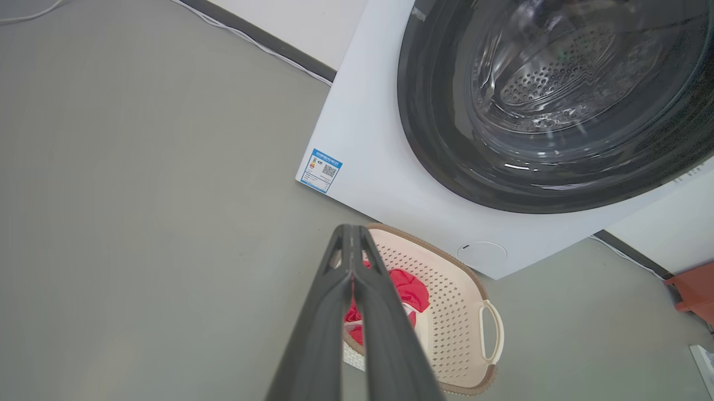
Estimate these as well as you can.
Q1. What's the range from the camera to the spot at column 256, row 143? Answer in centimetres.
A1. Approx. 70.5 centimetres.

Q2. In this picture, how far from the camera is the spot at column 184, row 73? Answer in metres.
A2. Approx. 0.760 metres.

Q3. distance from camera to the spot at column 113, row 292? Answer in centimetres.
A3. Approx. 40.9 centimetres.

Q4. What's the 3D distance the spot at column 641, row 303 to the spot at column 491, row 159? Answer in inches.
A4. Approx. 42.3 inches.

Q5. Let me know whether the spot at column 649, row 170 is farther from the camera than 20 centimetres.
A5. Yes.

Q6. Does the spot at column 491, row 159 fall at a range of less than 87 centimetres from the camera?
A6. Yes.

